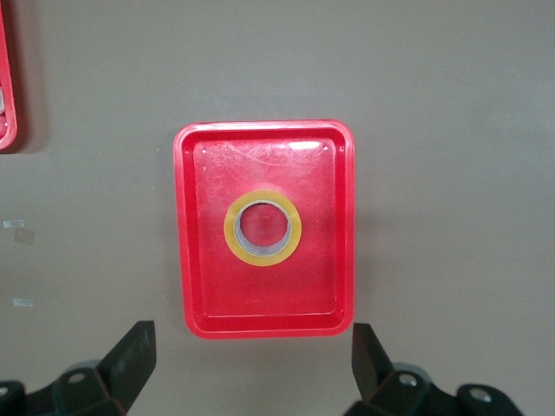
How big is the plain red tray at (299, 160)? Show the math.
Real span ~ 32.9 cm
Opposite edges: (263, 121), (269, 336)
Span in the image = sqrt((269 - 263)**2 + (336 - 121)**2) = 215 px
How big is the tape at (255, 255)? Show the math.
Real span ~ 11.1 cm
Opposite edges: (224, 228), (301, 228)
Span in the image = 301 - 224 = 77 px
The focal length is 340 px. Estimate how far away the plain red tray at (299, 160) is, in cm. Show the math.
Depth = focal length * real span / span in the image = 340 * 32.9 / 215 = 52.0 cm
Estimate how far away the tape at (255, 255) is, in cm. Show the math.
Depth = focal length * real span / span in the image = 340 * 11.1 / 77 = 49.0 cm
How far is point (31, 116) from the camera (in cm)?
50.7
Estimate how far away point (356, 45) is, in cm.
49.7
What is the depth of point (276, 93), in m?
0.51
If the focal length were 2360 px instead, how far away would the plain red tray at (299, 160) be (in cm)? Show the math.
Depth = focal length * real span / span in the image = 2360 * 32.9 / 215 = 361.1 cm
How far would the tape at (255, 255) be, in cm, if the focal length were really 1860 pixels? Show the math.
Depth = focal length * real span / span in the image = 1860 * 11.1 / 77 = 268.1 cm
